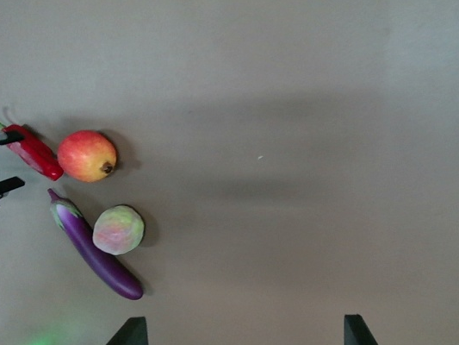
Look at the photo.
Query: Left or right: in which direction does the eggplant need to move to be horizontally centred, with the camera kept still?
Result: right
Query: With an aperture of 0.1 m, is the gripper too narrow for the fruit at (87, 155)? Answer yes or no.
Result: No
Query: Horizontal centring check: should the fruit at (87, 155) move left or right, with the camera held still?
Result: right
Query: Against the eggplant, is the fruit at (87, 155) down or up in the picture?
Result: up
